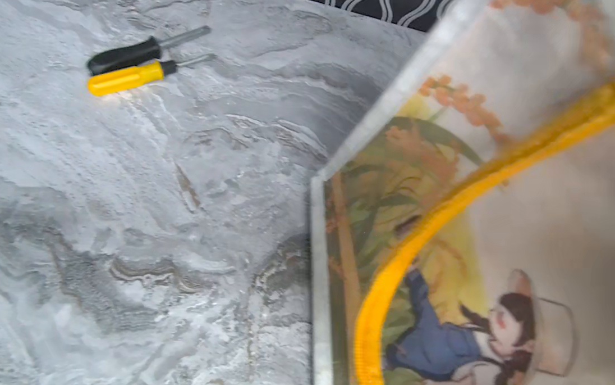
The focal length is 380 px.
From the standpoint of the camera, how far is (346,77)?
46.3 centimetres

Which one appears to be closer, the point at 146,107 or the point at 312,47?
the point at 146,107

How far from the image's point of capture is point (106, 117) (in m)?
0.357

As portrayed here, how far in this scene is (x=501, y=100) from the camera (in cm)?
21.2

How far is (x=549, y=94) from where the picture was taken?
0.193 metres

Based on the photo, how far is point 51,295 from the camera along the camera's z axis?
275mm

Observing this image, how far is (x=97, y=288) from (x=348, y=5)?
0.456 m

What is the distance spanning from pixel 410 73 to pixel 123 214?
253mm

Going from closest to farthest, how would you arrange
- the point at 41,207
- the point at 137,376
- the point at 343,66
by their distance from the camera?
the point at 137,376 → the point at 41,207 → the point at 343,66

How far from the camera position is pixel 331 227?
0.329m

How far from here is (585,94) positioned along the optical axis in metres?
0.179

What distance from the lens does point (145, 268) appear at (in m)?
0.303

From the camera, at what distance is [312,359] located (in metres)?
0.306

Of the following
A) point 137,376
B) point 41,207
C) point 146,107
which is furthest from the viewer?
point 146,107

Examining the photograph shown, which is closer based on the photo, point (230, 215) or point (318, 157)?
point (230, 215)

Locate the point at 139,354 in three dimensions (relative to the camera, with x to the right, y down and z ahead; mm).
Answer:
(-130, 116, 273)

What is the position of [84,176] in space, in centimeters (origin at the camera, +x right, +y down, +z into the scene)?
(-20.4, -1.3, 32.5)

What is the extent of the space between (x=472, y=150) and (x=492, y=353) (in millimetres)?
103

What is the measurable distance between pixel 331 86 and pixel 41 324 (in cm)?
36.0

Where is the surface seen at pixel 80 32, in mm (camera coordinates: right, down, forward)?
(-249, -163, 396)

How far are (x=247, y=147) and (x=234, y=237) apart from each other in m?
0.094

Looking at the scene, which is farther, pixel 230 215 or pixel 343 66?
pixel 343 66

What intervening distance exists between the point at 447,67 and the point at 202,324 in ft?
0.803
